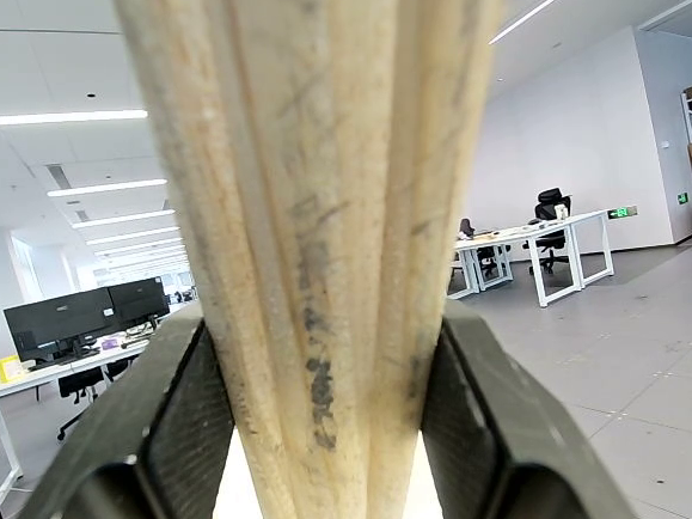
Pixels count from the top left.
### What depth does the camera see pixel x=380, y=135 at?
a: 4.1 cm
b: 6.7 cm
b: 6.7 cm

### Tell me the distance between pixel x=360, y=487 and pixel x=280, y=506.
2.0 cm.

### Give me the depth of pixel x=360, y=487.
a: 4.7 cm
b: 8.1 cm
b: 8.1 cm

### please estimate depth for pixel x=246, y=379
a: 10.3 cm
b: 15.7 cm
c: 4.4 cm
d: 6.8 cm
d: 6.8 cm

